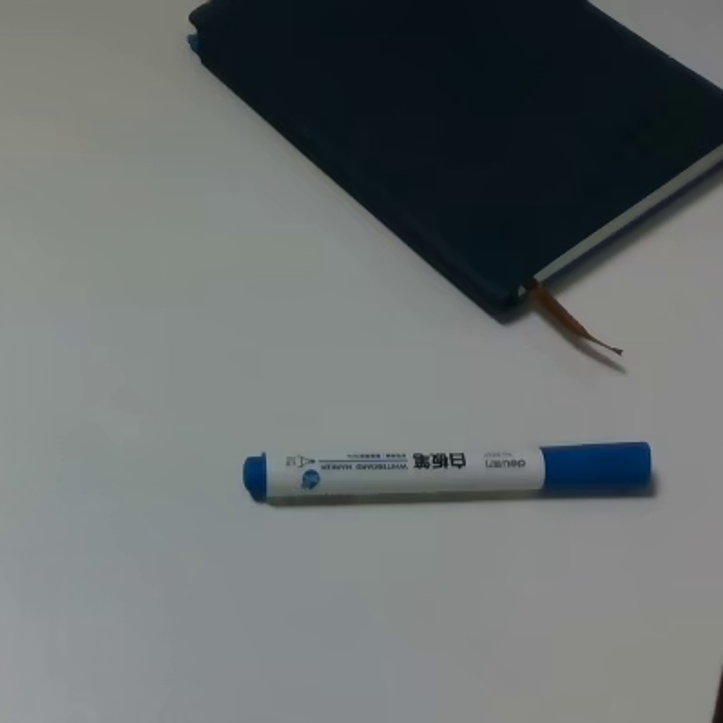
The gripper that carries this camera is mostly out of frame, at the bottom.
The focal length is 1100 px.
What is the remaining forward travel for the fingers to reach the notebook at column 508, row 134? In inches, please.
15.0 in forward.
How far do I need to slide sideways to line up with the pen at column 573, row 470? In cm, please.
For the pen at column 573, row 470: 12.3 cm right.
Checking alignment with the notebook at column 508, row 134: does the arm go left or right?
My answer: right.
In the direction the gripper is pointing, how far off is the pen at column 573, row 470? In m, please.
The pen at column 573, row 470: 0.248 m.
